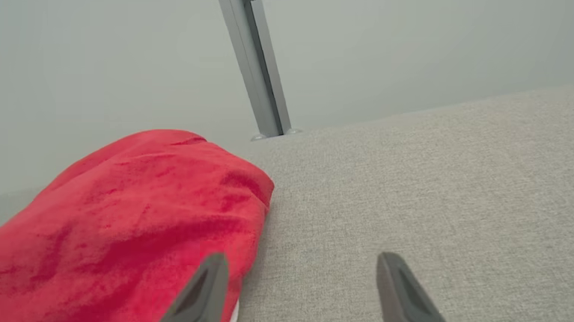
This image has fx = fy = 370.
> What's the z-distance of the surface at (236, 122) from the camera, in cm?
76.0 cm.
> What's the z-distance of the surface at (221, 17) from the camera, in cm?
67.6 cm.
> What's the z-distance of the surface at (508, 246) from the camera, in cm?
19.9 cm.
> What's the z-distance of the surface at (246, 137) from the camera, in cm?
77.2 cm.
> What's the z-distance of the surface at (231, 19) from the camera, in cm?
67.9 cm.
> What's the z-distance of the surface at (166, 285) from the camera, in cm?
19.5 cm.
